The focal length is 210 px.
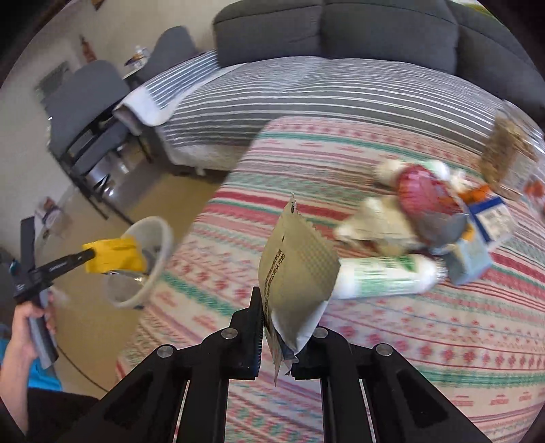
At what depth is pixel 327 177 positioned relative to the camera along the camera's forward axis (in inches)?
10.90

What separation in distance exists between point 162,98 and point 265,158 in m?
0.69

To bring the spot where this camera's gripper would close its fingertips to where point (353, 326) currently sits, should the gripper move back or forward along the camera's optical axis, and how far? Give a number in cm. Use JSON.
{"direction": "forward", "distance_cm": 4.3}

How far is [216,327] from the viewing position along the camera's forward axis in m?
0.20

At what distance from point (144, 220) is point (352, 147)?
0.40 m

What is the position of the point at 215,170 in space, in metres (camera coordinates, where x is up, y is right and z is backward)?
(0.259, -0.223, -0.745)

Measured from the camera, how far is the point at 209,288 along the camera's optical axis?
227 millimetres

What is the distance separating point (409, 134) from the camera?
0.934 ft

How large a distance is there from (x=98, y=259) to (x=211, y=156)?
523 mm

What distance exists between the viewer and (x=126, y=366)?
186 mm

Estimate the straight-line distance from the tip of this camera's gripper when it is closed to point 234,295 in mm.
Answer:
100

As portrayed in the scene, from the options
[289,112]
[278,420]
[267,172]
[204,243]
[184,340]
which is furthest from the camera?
[289,112]

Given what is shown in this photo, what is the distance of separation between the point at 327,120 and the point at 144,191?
1079 mm

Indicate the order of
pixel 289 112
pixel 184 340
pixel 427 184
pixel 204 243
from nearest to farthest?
pixel 427 184
pixel 184 340
pixel 204 243
pixel 289 112

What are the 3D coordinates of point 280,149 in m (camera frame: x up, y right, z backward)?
(0.154, 0.011, -0.336)

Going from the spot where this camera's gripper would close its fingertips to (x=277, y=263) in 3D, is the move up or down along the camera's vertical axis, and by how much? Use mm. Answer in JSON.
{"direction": "up", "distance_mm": 27}

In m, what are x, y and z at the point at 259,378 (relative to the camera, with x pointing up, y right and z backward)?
(-0.127, -0.014, -0.162)

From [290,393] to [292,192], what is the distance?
0.24 m

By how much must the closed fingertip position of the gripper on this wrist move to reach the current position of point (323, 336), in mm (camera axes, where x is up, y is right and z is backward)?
(-2, 18, 54)

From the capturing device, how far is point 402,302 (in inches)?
6.67

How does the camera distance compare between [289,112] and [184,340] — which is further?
[289,112]

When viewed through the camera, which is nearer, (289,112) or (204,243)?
(204,243)

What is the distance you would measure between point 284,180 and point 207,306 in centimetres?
19.6

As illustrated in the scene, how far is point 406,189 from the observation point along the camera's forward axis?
0.17 meters

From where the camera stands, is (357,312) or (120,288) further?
(120,288)

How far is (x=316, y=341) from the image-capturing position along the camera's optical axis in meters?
0.07

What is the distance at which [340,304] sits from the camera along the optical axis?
0.19 m
